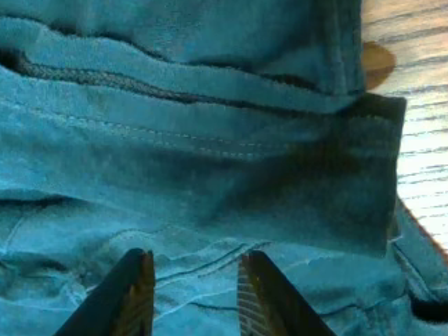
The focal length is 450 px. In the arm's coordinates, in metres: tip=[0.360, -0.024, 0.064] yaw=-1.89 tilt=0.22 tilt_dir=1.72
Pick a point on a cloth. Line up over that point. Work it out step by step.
Cloth: at (125, 107)
Spot straight below the gripper: (220, 169)
Offset right in the image ≈ -0.028 m
Offset up in the image ≈ 0.015 m
Image right, in the arm's axes = (cos(yaw), sin(yaw)) = (cos(-1.89), sin(-1.89)) = (-0.314, -0.949)
Image up, in the arm's axes = (-sin(yaw), cos(yaw)) = (0.949, -0.314)
Move = offset right · image right + offset up · image up = -0.028 · (-0.314, -0.949) + 0.015 · (0.949, -0.314) = (0.023, 0.022) m
Target = tip + move = (0.360, -0.024) + (0.023, 0.022) = (0.383, -0.002) m
Distance to move = √(0.023² + 0.022²) = 0.032 m
Lined up before the move (within 0.02 m)? 0.032 ≥ 0.02, so no
